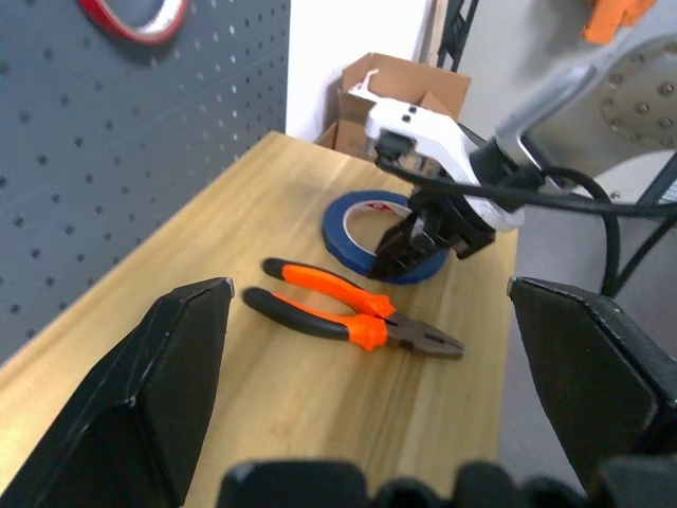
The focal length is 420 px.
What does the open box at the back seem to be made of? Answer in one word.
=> Cardboard
From this vantage point, how far off is the spot at pixel (244, 404), in inches?
=> 10.0 inches from the camera.
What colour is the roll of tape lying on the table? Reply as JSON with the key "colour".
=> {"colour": "blue"}
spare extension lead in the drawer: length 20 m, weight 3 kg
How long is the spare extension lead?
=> 20 m
Along the viewing direction, how far away is the spot at pixel (94, 189), in inches?
=> Roughly 10.6 inches.
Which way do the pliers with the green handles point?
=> Their handles are orange and black; they point right.
